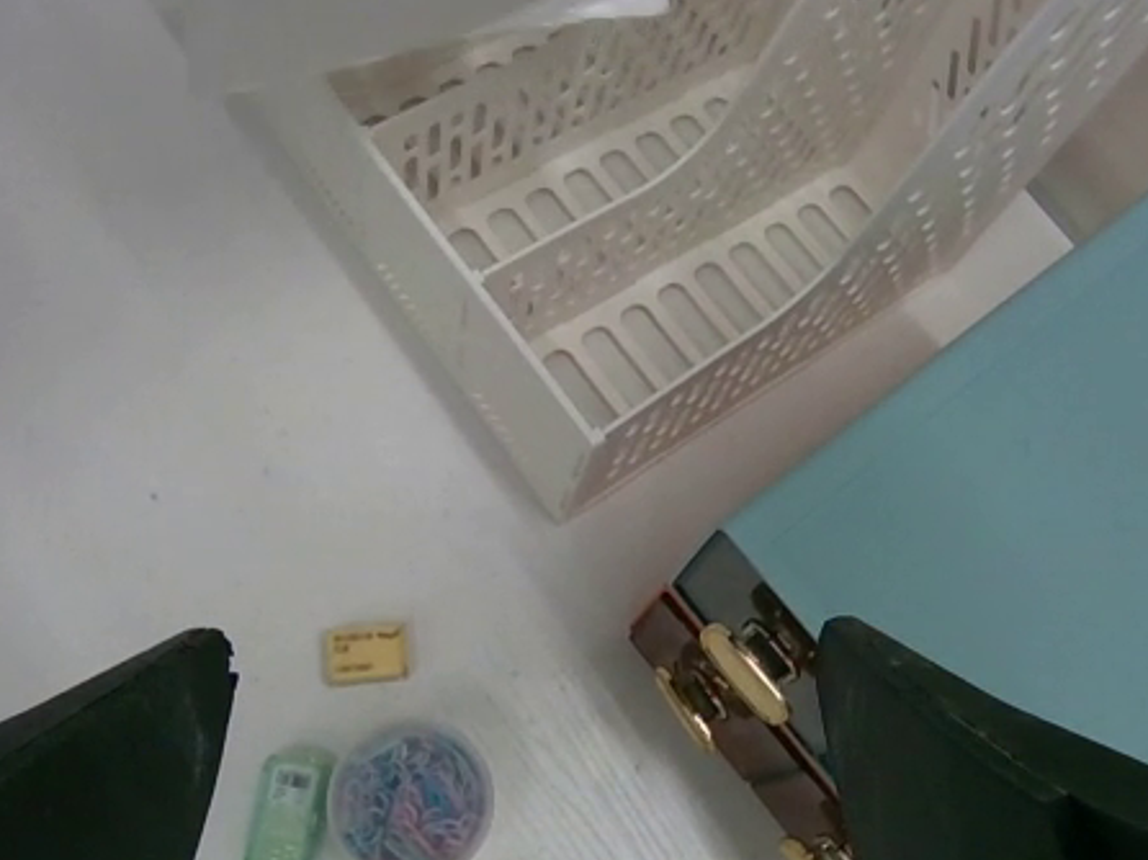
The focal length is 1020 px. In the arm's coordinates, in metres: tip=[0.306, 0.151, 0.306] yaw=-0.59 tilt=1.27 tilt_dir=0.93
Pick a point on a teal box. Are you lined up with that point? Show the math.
Teal box: at (1120, 508)
Where the gripper would land, going straight down: (444, 819)
Gap right in the picture ~ 0.211 m
Gap up in the picture ~ 0.087 m
Picture right, in the arm's axes = (cos(yaw), sin(yaw)) = (cos(-0.59), sin(-0.59)) = (0.831, -0.556)
Picture up, in the arm's axes = (-sin(yaw), cos(yaw)) = (0.556, 0.831)
Move = gap right * picture right + gap up * picture up = 0.211 * (0.831, -0.556) + 0.087 * (0.556, 0.831) = (0.224, -0.045) m
Goal = tip + move = (0.306, 0.151) + (0.224, -0.045) = (0.530, 0.106) m
Length of the move = sqrt(0.224**2 + (-0.045)**2) = 0.228 m
Lined up (within 0.02 m)? 0.228 >= 0.02, so no
